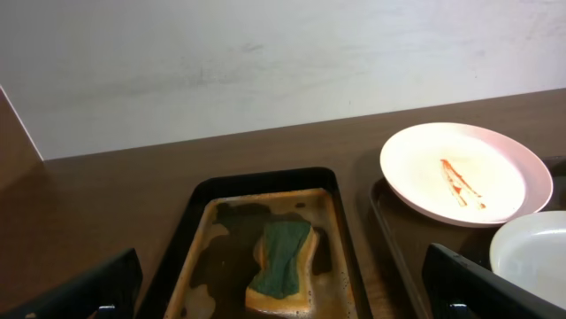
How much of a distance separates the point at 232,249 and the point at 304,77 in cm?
38.6

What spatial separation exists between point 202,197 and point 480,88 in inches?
23.98

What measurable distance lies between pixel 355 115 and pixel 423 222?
0.342 m

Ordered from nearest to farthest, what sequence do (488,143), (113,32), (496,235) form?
(496,235) → (488,143) → (113,32)

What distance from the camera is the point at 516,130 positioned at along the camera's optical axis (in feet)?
1.607

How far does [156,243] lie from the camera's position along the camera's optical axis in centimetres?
36.0

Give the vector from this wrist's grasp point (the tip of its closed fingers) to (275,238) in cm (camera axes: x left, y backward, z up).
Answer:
(0.8, -23.2, -5.5)

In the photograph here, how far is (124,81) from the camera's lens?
573mm

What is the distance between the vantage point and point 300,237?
32.3cm

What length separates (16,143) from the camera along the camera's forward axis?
0.586 m

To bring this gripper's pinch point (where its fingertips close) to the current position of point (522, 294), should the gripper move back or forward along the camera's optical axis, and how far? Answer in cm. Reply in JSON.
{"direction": "back", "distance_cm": 3.3}

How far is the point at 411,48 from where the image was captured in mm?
563

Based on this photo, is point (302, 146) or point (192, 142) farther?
point (192, 142)

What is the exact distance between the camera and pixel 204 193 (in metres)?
0.424

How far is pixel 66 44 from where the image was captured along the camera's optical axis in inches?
21.07

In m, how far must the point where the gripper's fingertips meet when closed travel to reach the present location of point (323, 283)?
0.203

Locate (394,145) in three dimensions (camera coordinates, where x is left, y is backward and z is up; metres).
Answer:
(-0.160, -0.411, 0.021)

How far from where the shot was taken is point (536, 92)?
0.618 m

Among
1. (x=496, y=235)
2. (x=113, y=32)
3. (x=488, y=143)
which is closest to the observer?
(x=496, y=235)

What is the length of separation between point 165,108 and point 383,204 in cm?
47.4

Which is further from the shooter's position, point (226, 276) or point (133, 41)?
point (133, 41)

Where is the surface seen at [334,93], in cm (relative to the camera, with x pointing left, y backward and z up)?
(-10.7, -60.2, 14.1)

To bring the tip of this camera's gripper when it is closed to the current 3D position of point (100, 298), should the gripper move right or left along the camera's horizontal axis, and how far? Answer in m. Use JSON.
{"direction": "left", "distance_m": 0.042}

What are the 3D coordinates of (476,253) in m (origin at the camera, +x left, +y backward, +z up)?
(-0.194, -0.287, -0.094)

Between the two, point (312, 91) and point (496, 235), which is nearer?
point (496, 235)

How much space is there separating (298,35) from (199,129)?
0.286m

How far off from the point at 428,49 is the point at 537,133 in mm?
240
